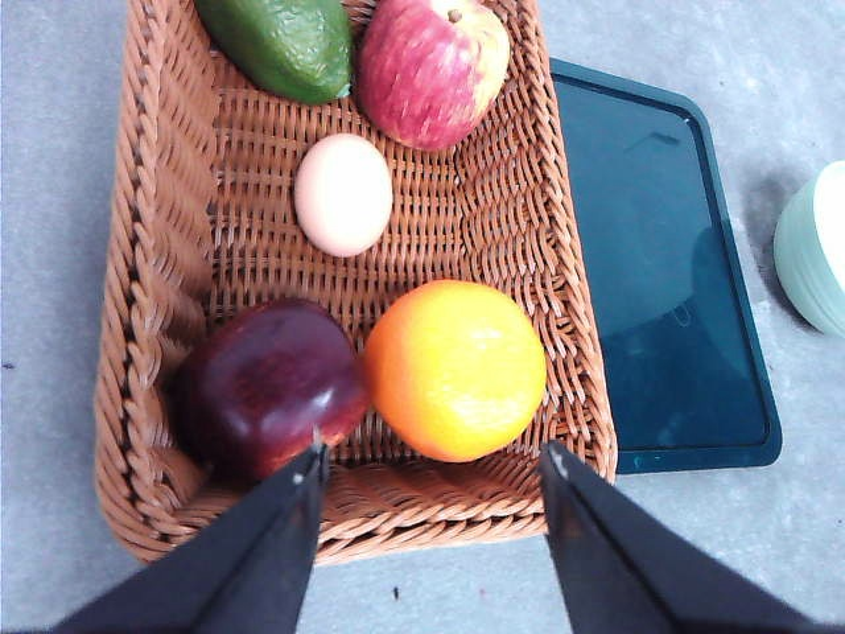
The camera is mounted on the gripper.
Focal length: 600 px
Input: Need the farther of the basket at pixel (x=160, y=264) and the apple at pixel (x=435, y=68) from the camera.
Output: the apple
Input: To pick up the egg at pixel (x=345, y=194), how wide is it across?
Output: 4.4 centimeters
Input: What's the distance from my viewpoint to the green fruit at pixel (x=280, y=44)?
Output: 26.7 centimeters
